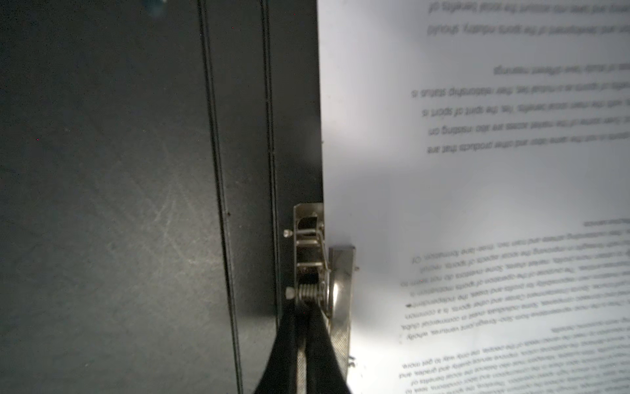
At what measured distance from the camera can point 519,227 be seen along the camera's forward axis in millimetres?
95

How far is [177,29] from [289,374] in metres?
0.108

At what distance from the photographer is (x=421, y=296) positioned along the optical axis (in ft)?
0.323

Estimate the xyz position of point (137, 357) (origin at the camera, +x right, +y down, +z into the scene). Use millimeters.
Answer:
(-77, 71, 102)

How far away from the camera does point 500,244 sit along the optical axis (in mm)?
96

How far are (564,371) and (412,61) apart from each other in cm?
18.0

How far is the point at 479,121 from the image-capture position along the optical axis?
8.2 centimetres

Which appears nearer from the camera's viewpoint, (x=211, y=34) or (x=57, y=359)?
(x=211, y=34)

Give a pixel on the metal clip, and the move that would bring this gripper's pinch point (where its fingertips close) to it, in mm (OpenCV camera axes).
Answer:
(308, 259), offset (3, -25, -4)

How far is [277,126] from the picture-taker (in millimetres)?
84

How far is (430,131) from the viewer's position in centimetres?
8.2

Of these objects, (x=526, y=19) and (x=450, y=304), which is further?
(x=450, y=304)

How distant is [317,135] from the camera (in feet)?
0.276

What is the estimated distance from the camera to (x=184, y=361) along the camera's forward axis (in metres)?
0.105

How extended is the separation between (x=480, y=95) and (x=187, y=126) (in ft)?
0.354

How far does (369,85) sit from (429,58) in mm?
22

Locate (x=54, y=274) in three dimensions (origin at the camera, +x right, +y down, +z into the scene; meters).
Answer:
(-0.101, 0.031, 0.090)
